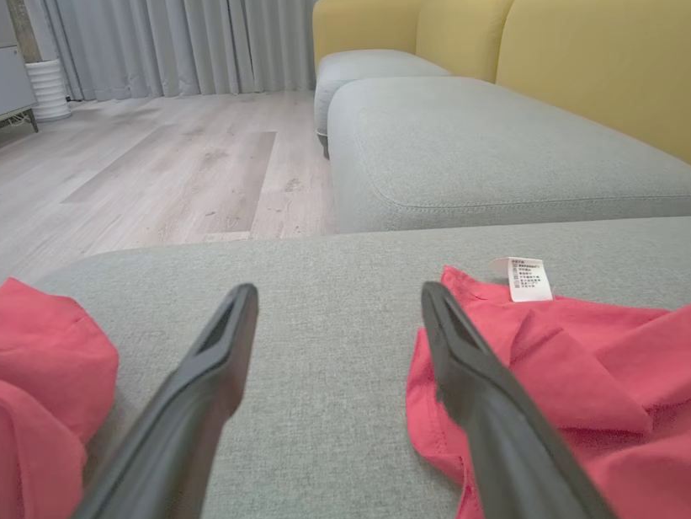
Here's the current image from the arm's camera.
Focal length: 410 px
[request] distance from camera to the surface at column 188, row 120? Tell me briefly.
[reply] 258.0cm from the camera.
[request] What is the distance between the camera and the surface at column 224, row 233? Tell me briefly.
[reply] It's about 121.8cm away.
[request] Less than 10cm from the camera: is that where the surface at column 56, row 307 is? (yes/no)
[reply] no
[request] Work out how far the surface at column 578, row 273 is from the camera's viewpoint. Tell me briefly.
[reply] About 31.9cm from the camera.
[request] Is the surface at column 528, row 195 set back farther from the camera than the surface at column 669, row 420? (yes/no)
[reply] yes
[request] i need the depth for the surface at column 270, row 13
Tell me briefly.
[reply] Roughly 320.8cm.
